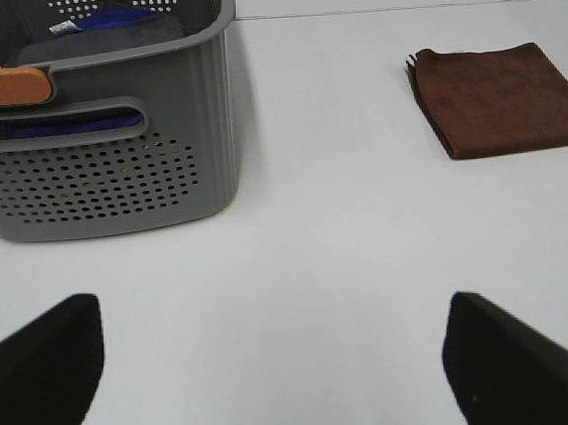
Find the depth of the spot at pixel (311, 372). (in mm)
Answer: 358 mm
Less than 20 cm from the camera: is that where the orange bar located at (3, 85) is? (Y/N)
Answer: N
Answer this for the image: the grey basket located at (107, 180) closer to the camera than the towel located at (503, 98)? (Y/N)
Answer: Y
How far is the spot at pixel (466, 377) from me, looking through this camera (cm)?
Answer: 11.3 cm
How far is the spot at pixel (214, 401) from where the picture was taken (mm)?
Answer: 346 mm
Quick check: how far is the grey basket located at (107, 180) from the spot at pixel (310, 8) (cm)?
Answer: 42.2 cm
